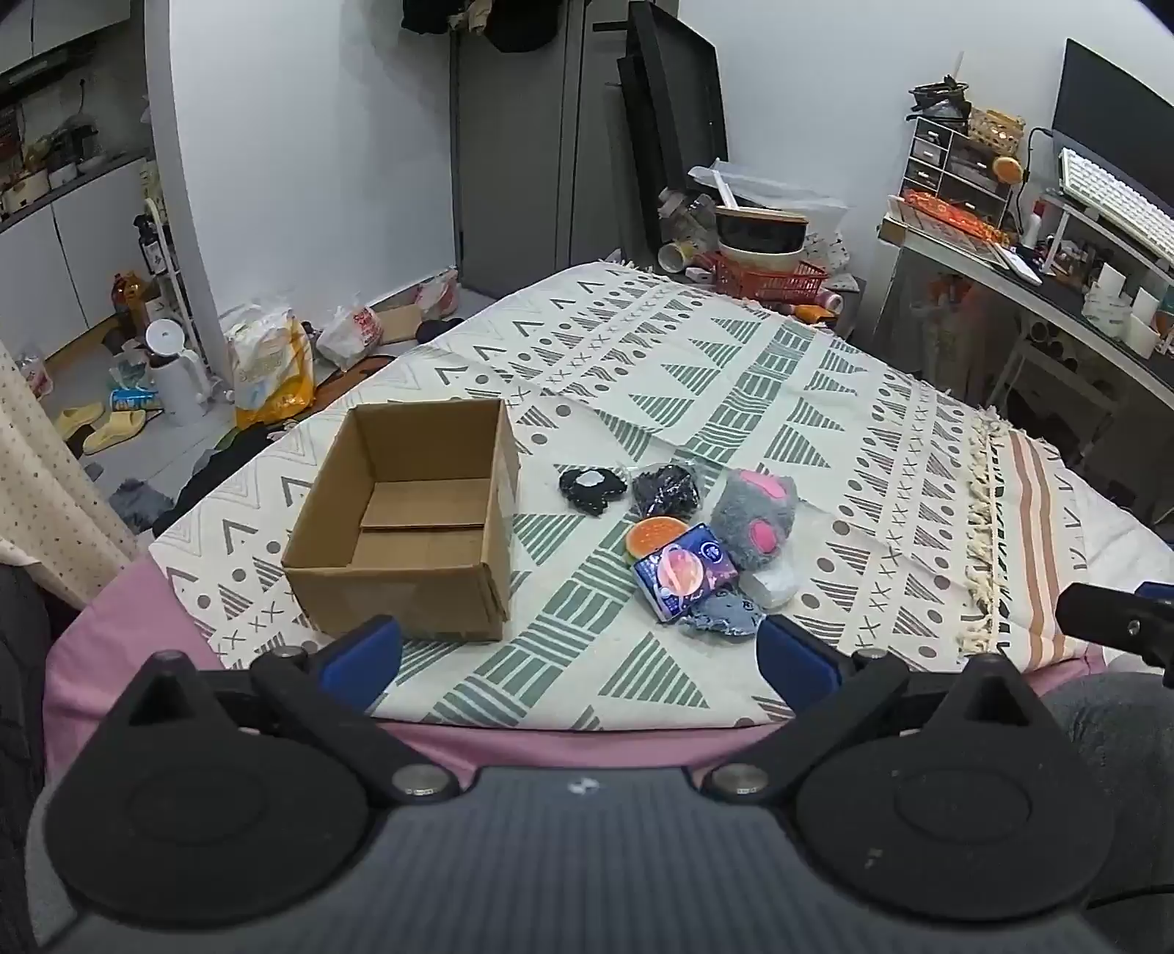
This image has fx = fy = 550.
grip width for the plush toy near 752,521 - 2.5 in
the pink sheet near 136,617/the patterned cloth near 613,365 farther from lens - the patterned cloth
Euclidean the cardboard box near 405,518–the plush toy near 752,521 - 12.1 in
